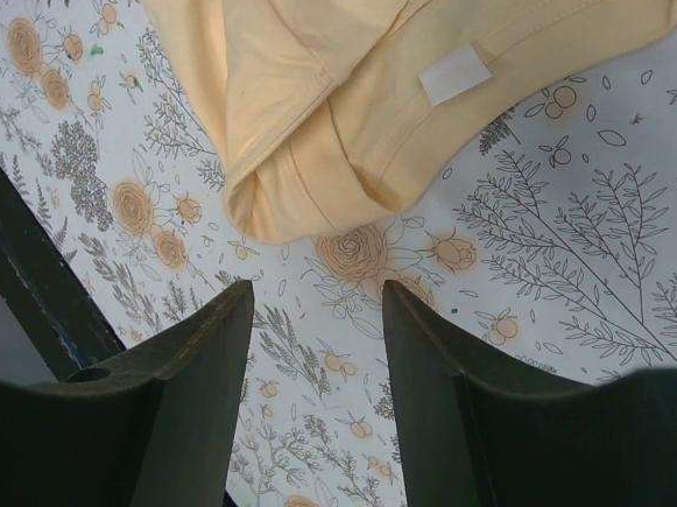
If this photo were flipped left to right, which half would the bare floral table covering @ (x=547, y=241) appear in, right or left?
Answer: Left.
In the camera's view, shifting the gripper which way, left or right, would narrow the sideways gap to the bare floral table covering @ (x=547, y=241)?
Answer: Right.
